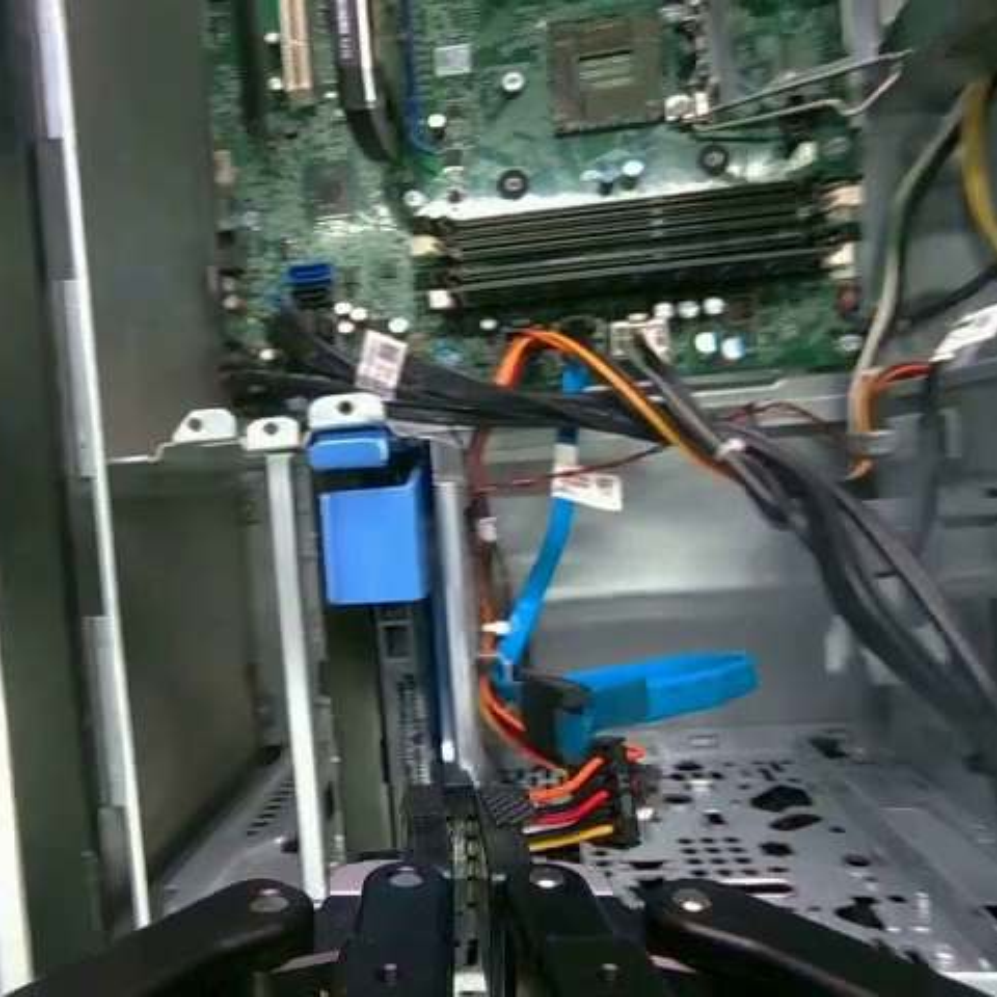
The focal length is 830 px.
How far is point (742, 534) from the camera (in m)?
0.330
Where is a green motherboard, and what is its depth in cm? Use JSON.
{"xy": [530, 171], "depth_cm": 31.8}
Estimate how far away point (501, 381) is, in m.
0.281
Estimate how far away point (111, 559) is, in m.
0.187
